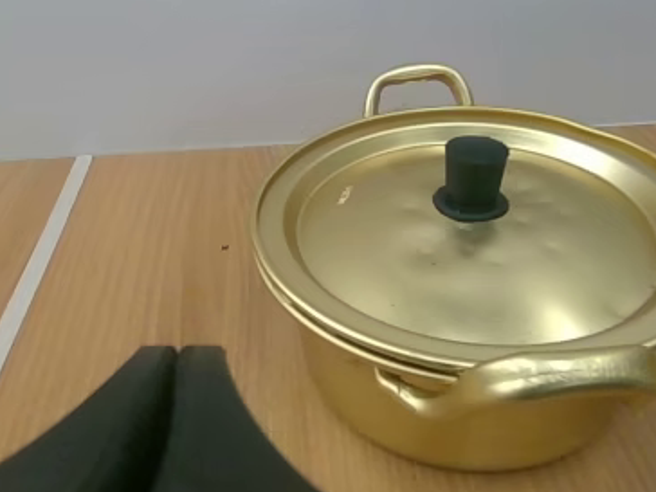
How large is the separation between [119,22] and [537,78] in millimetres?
269

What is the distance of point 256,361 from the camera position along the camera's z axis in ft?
1.031

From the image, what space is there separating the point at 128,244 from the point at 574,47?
300 mm

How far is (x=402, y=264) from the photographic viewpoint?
0.249 m

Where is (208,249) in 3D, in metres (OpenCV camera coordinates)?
(-0.066, 0.002, 0.382)

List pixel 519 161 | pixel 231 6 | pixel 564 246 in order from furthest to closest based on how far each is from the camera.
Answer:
pixel 231 6 → pixel 519 161 → pixel 564 246

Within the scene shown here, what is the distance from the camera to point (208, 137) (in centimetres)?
47.3

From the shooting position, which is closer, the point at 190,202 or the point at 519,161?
the point at 519,161

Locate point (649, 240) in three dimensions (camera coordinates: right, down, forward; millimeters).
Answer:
(113, -2, 261)

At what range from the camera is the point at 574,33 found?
44.3 centimetres

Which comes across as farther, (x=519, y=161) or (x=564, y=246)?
(x=519, y=161)

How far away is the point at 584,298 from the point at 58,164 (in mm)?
361

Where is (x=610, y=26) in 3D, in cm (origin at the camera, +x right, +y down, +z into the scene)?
(17.3, -13.6, 44.2)

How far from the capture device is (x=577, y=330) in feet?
0.743

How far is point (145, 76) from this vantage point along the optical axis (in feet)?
1.449

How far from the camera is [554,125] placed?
31.9cm

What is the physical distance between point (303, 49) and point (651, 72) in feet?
0.734

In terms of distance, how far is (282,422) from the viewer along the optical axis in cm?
28.6

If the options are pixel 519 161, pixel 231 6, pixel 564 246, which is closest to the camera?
pixel 564 246

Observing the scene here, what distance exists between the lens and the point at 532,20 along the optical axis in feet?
1.431

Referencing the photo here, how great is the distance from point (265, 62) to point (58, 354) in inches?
8.88

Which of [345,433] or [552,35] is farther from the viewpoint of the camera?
[552,35]

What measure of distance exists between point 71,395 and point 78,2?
0.244 meters
